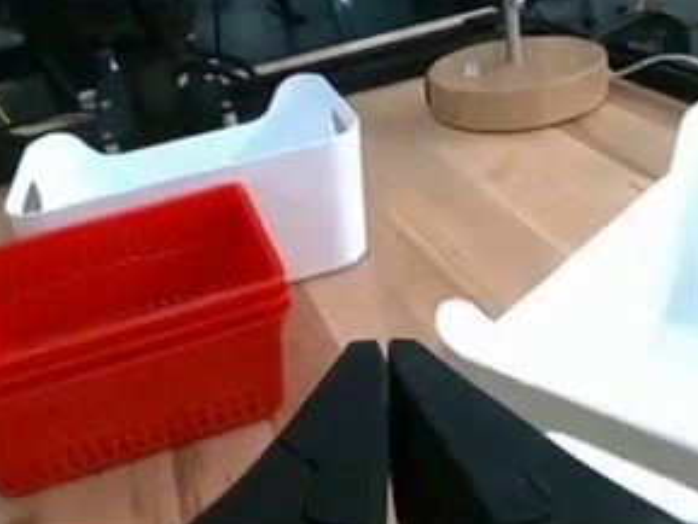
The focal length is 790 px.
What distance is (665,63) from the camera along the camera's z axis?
61.3 centimetres

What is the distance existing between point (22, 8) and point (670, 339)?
92.2cm

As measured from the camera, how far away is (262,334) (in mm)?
316

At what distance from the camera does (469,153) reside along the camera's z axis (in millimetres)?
571

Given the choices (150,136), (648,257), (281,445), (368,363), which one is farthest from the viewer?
(150,136)

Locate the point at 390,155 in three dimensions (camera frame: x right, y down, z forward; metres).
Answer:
(0.030, -0.080, 0.591)

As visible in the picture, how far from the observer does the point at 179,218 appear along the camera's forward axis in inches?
15.58

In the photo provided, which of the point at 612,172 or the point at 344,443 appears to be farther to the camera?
the point at 612,172

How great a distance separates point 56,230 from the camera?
0.381 metres

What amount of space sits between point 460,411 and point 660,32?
669mm

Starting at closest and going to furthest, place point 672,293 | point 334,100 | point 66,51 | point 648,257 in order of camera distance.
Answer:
1. point 648,257
2. point 672,293
3. point 334,100
4. point 66,51

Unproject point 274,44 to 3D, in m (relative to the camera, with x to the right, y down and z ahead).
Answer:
(-0.341, -0.983, 3.507)

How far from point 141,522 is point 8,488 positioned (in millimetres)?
63

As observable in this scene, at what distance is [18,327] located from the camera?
1.285ft

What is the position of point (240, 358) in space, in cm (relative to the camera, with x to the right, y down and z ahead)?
(-4.5, 3.9, 32.2)

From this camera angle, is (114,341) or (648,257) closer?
(114,341)

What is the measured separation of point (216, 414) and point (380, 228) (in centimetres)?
19.2

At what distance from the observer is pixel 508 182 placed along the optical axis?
518 millimetres

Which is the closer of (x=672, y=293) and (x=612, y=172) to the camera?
(x=672, y=293)

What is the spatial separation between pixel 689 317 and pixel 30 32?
36.10 inches

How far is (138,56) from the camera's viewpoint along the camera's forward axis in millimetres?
667

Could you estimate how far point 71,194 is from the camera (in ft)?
1.618

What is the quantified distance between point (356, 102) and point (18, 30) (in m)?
0.552
